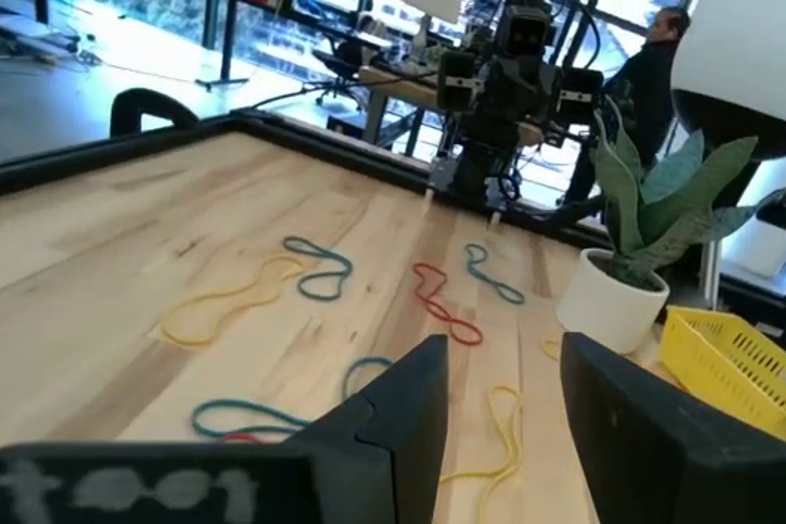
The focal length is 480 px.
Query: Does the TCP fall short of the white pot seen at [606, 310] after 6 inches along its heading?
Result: yes
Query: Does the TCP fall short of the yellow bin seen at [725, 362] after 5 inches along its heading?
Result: yes
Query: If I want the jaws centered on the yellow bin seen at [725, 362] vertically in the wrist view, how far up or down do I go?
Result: 6.5 inches down
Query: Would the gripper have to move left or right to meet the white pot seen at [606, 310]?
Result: right
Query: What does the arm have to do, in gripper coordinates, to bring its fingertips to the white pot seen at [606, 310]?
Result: 5.0 inches right, 5.6 inches down, 13.3 inches forward
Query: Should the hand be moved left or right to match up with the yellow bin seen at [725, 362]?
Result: right
